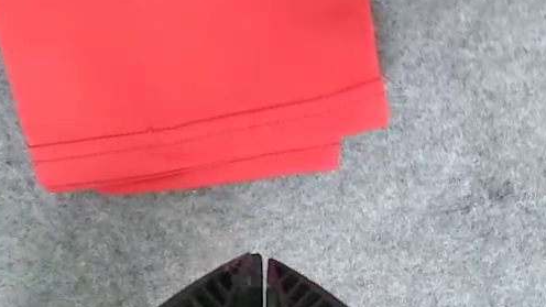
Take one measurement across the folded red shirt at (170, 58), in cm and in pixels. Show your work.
Actual size ≈ 14.8 cm
Endpoints: (4, 58), (378, 58)
Size in the image = 378 − 4 = 374 px
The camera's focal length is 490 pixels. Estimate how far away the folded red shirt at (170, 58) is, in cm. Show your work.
Distance = focal length × actual size ÷ size in the image = 490 × 14.8 ÷ 374 = 19.4 cm
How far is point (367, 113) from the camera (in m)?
0.202
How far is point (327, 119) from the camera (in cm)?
20.6
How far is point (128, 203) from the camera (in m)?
0.241
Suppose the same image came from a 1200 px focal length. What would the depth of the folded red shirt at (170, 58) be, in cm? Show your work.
Distance = focal length × actual size ÷ size in the image = 1200 × 14.8 ÷ 374 = 47.5 cm
